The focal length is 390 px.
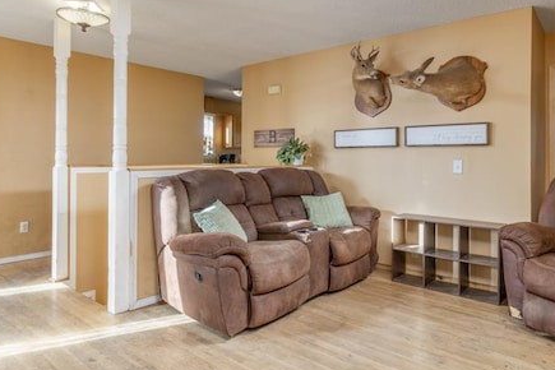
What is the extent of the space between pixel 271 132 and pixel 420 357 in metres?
3.48

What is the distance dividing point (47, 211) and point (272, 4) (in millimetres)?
3606

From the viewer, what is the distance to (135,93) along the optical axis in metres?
5.52

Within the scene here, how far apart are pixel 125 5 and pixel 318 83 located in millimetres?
2408

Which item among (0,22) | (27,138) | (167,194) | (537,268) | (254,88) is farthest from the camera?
(254,88)

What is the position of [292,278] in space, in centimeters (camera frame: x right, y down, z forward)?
(12, 68, 290)

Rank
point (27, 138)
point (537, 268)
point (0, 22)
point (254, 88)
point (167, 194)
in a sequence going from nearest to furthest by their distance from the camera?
point (537, 268) < point (167, 194) < point (0, 22) < point (27, 138) < point (254, 88)

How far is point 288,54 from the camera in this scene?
15.8 feet

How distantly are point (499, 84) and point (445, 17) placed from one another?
79 centimetres

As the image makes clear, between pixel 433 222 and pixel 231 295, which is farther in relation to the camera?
pixel 433 222

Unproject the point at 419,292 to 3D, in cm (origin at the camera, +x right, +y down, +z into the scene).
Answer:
(125, 94, 346)

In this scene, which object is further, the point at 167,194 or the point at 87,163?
the point at 87,163

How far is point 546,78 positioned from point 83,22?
4.46 metres

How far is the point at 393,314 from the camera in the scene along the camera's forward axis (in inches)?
118

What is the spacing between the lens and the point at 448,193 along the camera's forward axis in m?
3.75

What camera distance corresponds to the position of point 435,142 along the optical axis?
3.78 meters

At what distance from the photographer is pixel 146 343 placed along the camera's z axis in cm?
259

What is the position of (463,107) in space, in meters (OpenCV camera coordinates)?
(1.77, -0.73, 3.58)

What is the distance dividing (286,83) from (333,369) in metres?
3.62

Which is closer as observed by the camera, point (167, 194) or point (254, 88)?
point (167, 194)

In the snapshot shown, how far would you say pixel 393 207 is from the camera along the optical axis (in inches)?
163

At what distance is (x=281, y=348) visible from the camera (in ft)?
8.15

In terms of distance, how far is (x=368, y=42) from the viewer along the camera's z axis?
4.18m
